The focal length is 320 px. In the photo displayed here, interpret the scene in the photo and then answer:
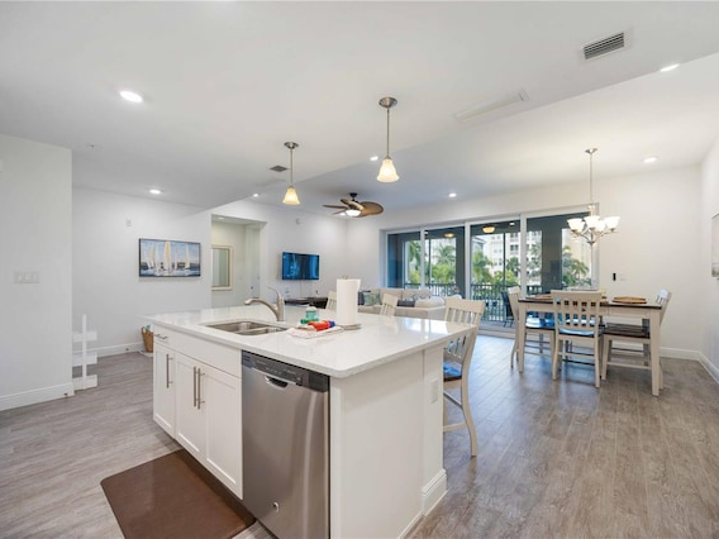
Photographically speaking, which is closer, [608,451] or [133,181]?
[608,451]

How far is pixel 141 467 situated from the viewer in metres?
2.20

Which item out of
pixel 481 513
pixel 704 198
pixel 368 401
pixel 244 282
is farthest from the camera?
pixel 244 282

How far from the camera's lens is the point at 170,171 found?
4044 millimetres

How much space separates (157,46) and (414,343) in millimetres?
2175

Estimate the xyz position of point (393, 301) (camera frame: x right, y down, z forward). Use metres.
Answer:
(0.33, 0.30, 2.95)

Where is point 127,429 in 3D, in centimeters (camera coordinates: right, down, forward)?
(-188, 131, 273)

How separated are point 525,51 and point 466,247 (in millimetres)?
5388

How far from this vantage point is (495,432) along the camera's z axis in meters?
2.48

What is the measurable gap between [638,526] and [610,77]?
253 cm

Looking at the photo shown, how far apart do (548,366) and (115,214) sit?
6756 mm

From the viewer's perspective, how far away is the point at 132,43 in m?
1.87

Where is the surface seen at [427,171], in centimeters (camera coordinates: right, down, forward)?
(105, -149, 481)

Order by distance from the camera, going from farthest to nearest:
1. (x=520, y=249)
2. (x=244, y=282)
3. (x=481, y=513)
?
(x=244, y=282) > (x=520, y=249) > (x=481, y=513)

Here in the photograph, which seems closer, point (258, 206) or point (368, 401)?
point (368, 401)

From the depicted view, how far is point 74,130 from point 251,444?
3196mm

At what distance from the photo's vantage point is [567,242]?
551 centimetres

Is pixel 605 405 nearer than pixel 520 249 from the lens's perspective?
Yes

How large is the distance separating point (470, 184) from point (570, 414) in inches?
153

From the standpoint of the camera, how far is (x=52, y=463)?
7.45 ft

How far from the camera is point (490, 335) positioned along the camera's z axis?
6.41 m

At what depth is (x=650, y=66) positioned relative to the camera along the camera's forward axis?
180 centimetres

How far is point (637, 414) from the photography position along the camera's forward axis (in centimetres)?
266
